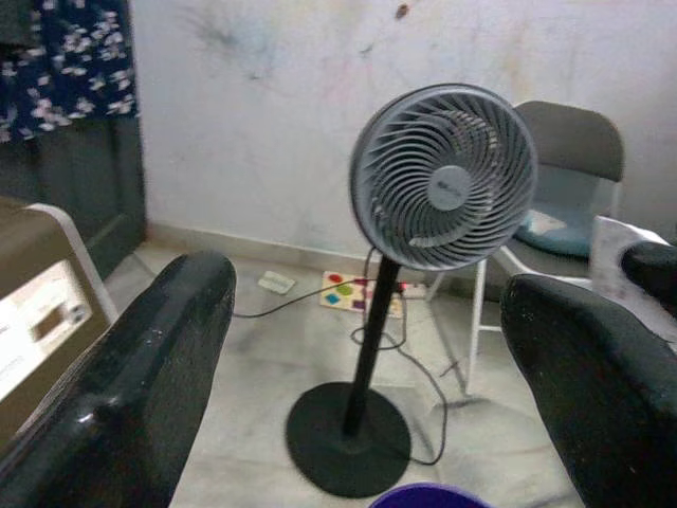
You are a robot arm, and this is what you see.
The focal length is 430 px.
Please tell me whether the point at (479,279) or the point at (146,343) is farther from the camera. Answer: the point at (479,279)
Find which of the point at (267,359) and the point at (285,283) lies farther from the camera. Answer: the point at (285,283)
quick check: the point at (281,350) or the point at (605,438) closer to cam? Answer: the point at (605,438)
